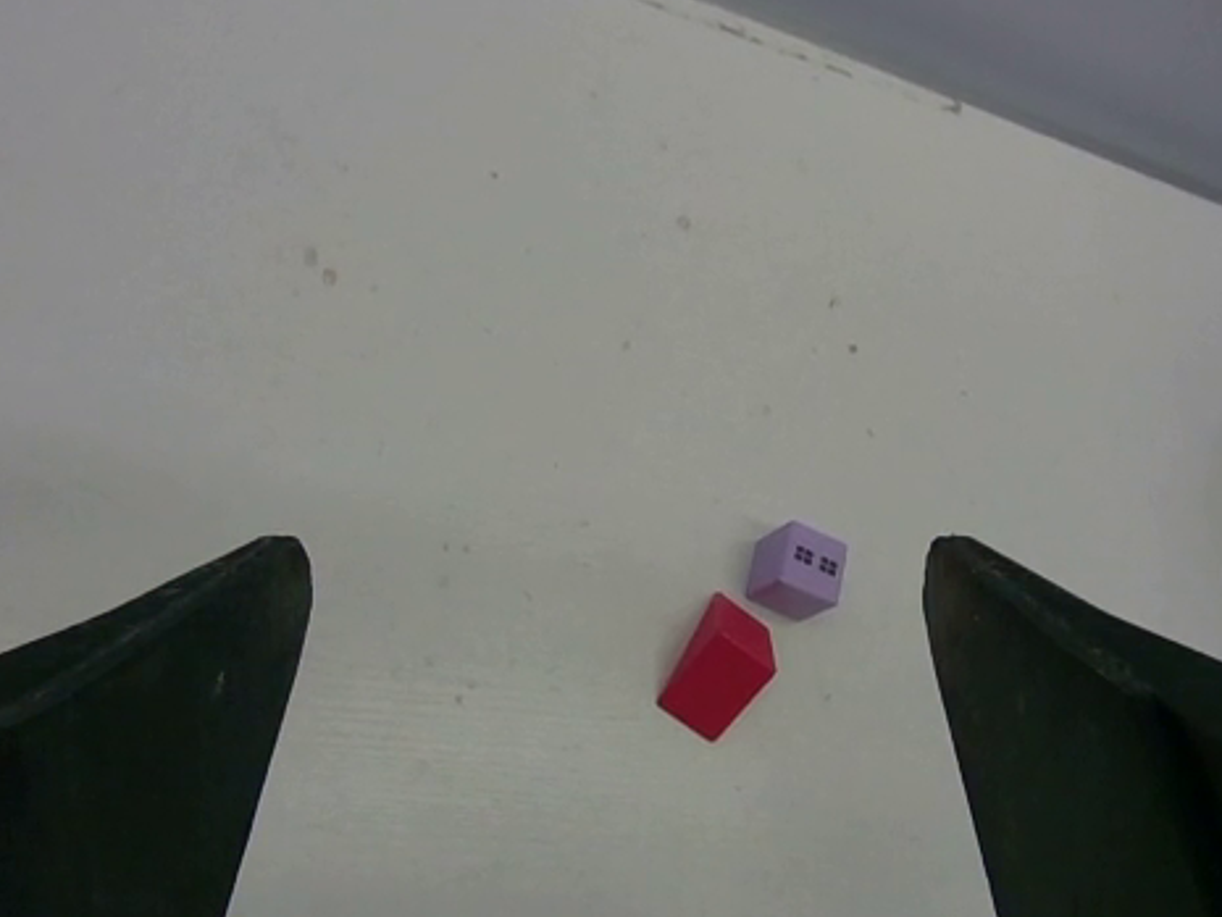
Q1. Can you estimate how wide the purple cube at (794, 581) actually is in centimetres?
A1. It measures about 4.0 cm.

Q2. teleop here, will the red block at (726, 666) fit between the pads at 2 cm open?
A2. no

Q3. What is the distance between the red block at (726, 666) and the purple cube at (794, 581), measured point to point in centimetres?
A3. Around 4.7 cm.

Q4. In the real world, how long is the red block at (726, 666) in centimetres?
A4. It measures roughly 5.2 cm.

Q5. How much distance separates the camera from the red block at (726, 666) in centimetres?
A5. That's 40.5 cm.

